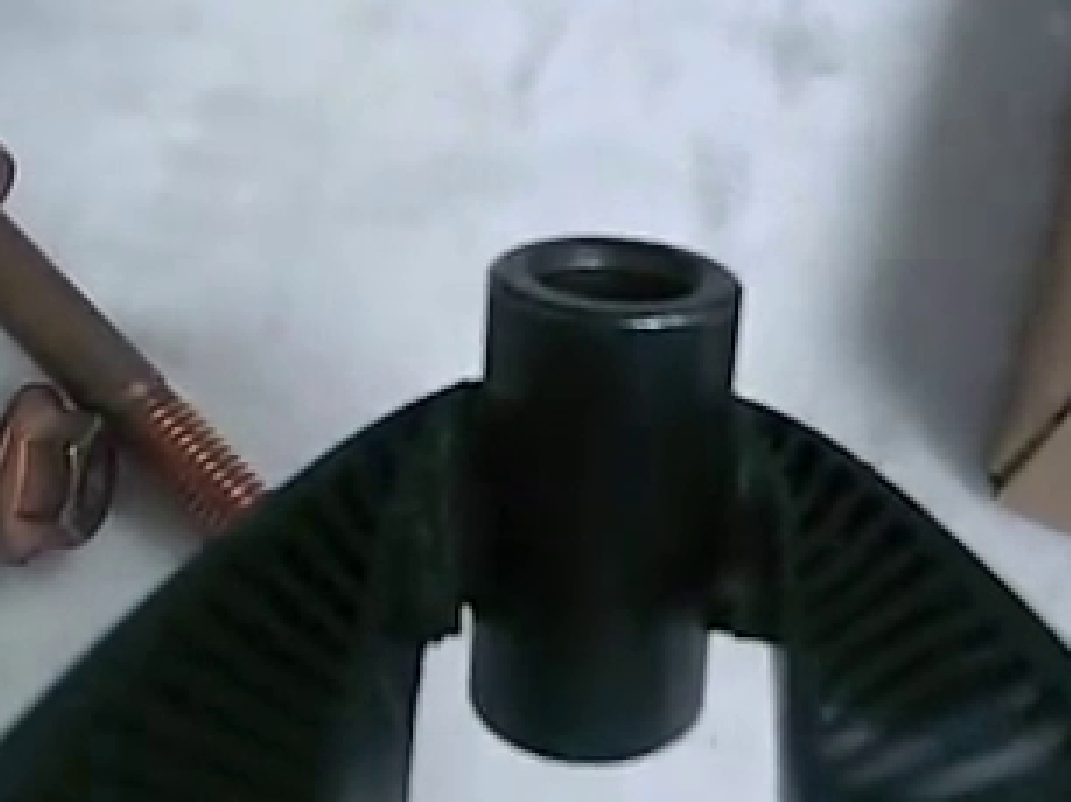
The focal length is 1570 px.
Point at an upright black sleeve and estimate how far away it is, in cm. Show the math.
Location: (614, 379)
Edge pixels: (616, 239), (616, 761)
Size in the image = 761 - 239 = 522 px
Actual size ≈ 4.3 cm
Depth = focal length · actual size / size in the image = 1570 · 4.3 / 522 = 12.9 cm
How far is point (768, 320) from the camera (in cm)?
21.4
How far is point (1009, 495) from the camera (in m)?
0.200
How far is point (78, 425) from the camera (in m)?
0.181
